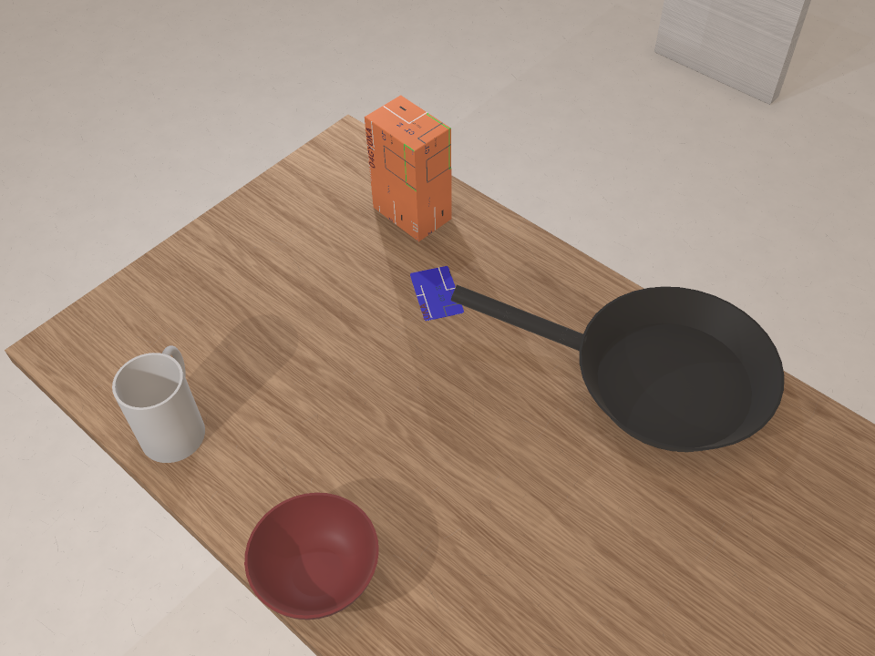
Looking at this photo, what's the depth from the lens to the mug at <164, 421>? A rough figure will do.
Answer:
It's about 100 cm away.
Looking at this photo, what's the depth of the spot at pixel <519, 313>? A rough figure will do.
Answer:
It's about 112 cm away.
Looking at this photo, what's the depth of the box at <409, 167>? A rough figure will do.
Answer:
It's about 118 cm away.
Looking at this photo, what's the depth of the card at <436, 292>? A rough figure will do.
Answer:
It's about 122 cm away.
